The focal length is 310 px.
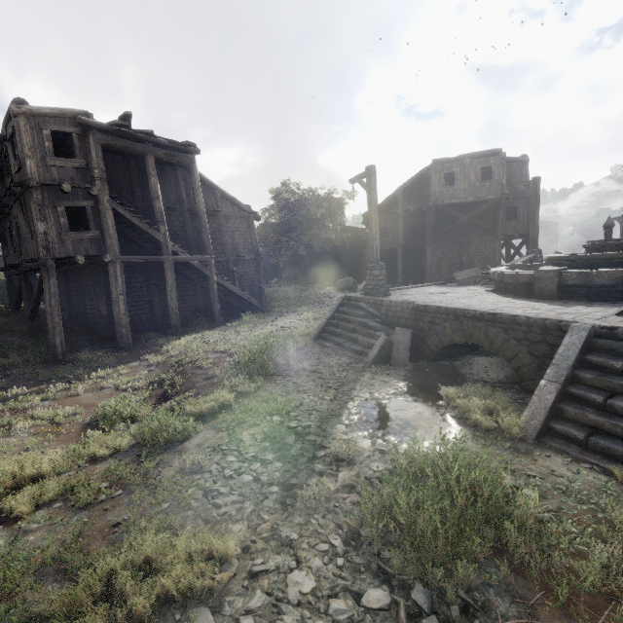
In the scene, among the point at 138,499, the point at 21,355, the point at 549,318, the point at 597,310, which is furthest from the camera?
the point at 21,355

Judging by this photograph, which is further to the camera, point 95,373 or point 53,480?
point 95,373

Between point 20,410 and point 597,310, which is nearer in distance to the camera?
point 597,310

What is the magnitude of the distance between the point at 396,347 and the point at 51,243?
1324 centimetres

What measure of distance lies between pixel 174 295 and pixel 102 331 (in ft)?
12.4

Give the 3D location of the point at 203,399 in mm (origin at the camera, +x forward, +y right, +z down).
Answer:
(7125, -2460, 2015)

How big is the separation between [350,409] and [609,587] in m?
4.10

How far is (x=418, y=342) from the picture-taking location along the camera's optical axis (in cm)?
909

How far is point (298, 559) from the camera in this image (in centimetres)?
322

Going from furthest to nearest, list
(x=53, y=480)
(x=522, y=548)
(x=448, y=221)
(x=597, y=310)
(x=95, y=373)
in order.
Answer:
1. (x=448, y=221)
2. (x=95, y=373)
3. (x=597, y=310)
4. (x=53, y=480)
5. (x=522, y=548)

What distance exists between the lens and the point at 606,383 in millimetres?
4684

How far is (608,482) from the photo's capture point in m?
3.91

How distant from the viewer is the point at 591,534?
10.5 ft

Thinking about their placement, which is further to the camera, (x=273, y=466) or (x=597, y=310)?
(x=597, y=310)

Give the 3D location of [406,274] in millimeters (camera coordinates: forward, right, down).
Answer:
(30594, 9322, -3681)

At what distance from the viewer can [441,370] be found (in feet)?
26.5

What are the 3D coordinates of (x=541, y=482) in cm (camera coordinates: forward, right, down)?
(400, 296, 219)

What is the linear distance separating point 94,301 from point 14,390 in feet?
21.2

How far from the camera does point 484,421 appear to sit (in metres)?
5.24

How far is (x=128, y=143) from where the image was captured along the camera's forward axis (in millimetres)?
13727

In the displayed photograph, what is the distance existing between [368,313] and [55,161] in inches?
524

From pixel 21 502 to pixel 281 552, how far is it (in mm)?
3831

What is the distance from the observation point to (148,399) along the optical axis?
9.24m
